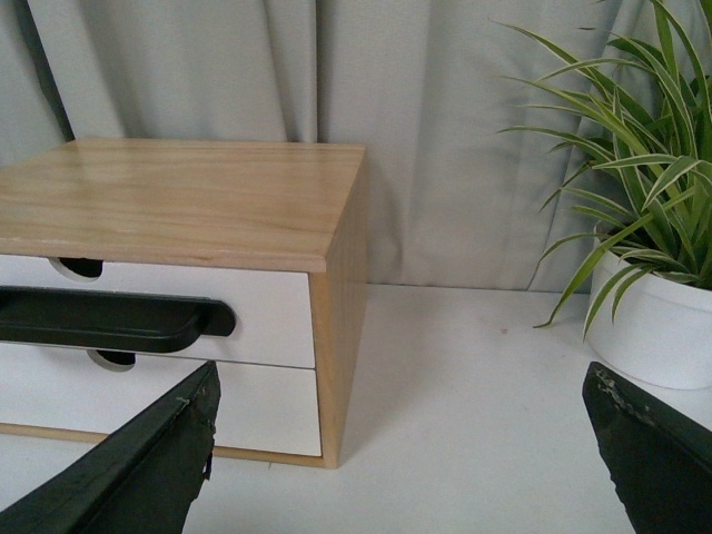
Quick sanity check: is the white pot at x=656, y=328 closer than 27 inches to the end effector tips?

yes

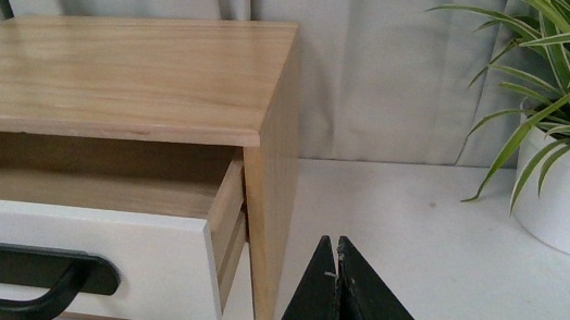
Quick sanity check: is the drawer at x=158, y=262 closer than 14 inches to the end effector tips?

yes

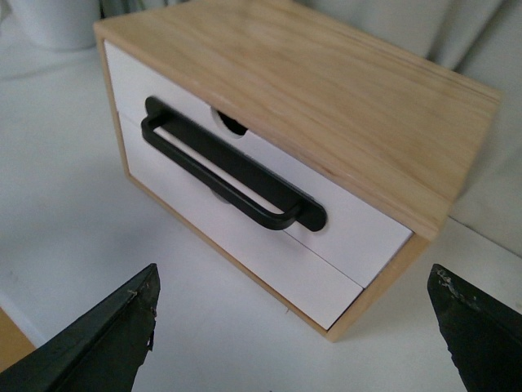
Quick sanity check: is the drawer at x=367, y=233 closer than 3 inches to the end effector tips?

no

